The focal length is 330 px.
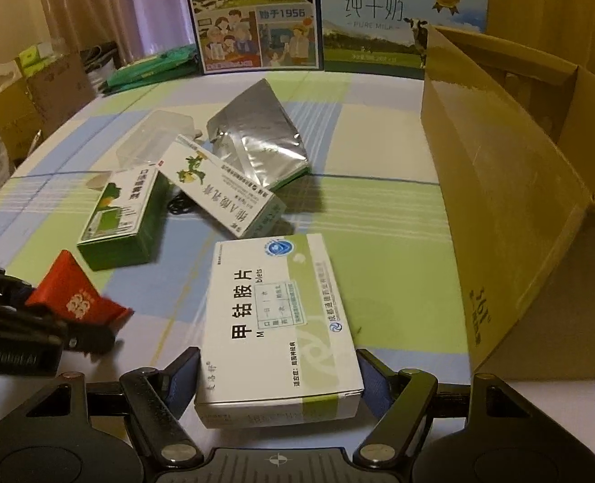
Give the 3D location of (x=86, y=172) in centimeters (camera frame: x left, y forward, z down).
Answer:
(26.5, 36.8, -9.4)

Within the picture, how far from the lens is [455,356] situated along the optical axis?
0.182 meters

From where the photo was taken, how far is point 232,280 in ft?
0.536

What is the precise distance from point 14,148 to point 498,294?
56.59 inches

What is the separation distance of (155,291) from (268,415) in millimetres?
149

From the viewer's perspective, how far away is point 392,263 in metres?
0.238

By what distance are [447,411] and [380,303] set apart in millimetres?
131

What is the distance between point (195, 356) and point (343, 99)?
0.422 meters

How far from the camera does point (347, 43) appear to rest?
49.8 cm

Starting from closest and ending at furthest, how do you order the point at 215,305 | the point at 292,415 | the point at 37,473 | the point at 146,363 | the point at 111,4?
the point at 37,473
the point at 292,415
the point at 215,305
the point at 146,363
the point at 111,4

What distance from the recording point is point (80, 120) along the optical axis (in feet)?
1.667

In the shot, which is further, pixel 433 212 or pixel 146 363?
pixel 433 212

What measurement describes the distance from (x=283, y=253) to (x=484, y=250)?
0.116 metres

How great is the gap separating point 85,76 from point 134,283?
140.8 cm

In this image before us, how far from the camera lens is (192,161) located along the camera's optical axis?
27.2 cm

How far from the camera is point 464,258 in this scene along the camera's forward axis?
0.699 feet

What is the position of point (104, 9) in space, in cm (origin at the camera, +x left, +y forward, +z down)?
(92.2, 119.6, -119.4)

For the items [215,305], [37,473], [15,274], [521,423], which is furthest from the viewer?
[15,274]

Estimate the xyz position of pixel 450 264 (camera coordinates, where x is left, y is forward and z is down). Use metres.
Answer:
(-0.113, 0.234, 0.015)

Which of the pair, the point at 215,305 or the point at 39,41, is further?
the point at 39,41

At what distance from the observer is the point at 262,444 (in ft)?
0.497

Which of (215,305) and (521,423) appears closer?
(521,423)

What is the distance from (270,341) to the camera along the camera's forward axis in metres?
0.134
